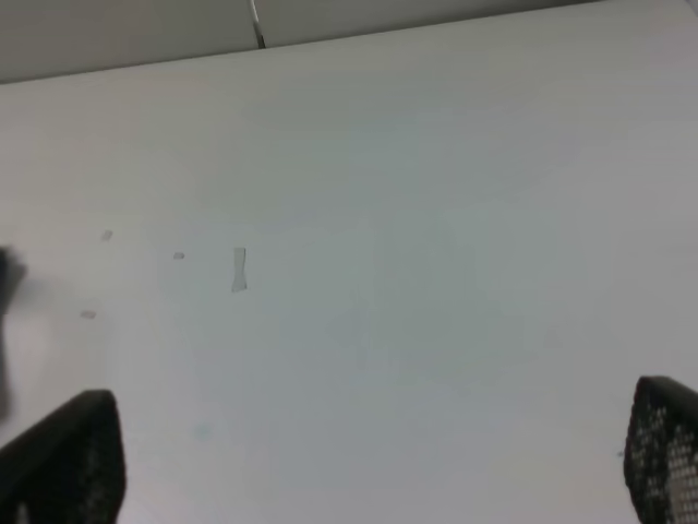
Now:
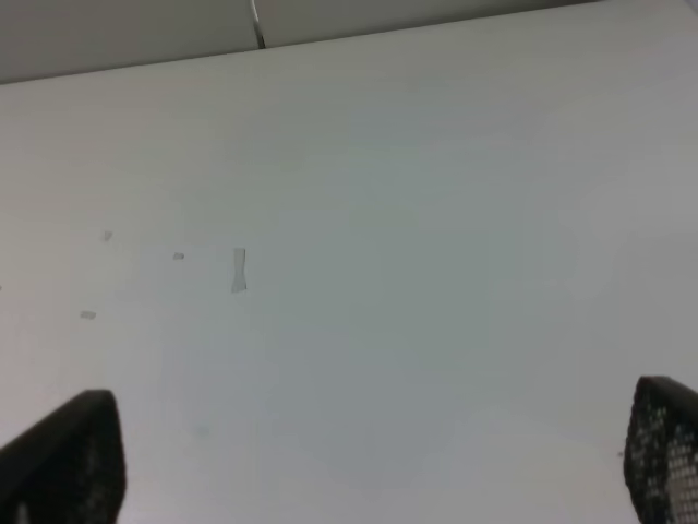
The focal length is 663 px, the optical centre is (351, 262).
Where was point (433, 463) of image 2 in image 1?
[434, 463]
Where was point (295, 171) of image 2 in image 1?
[295, 171]
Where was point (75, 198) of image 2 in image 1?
[75, 197]
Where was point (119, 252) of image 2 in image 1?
[119, 252]
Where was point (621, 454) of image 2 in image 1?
[620, 454]
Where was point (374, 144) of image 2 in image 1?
[375, 144]
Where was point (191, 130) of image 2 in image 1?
[191, 130]
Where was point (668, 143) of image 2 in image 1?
[668, 143]
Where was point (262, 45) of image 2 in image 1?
[262, 45]
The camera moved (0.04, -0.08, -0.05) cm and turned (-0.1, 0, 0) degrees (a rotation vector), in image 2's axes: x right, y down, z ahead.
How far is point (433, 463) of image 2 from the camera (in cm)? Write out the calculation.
Match in image 1: (434, 463)
Lens distortion: small
Without the rotation = (434, 463) rotated by (0.1, 0, 0) degrees = (434, 462)
Shift in x = 434 − 433 = 1 px, too small to triangulate
Estimated depth ≈ 38.0 cm
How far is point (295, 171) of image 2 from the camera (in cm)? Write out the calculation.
Match in image 1: (295, 171)
Lens distortion: small
Without the rotation = (295, 171) rotated by (0.1, 0, 0) degrees = (295, 170)
Shift in y = 170 − 171 = -1 px, too small to triangulate
Estimated depth ≈ 54.3 cm
